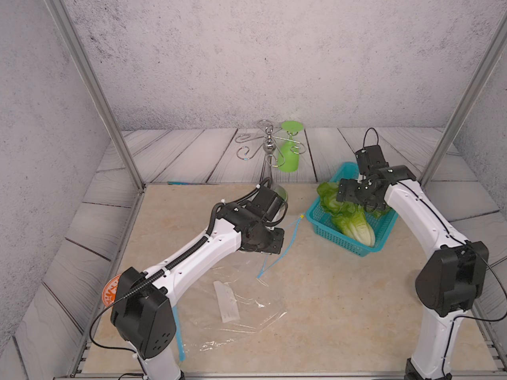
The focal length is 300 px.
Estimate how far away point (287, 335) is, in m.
0.850
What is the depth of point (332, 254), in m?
1.018
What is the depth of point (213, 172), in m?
1.241
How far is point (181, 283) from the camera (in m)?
0.477
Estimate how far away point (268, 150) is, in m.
0.986
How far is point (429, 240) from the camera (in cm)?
54.3
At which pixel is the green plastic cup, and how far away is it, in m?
(288, 155), 1.083 m
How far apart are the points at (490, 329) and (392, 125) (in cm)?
72.0
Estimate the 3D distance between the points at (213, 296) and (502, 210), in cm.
88.7
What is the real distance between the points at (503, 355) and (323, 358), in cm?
52.4
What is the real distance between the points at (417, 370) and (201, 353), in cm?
53.3
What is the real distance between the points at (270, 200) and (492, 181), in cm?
71.7
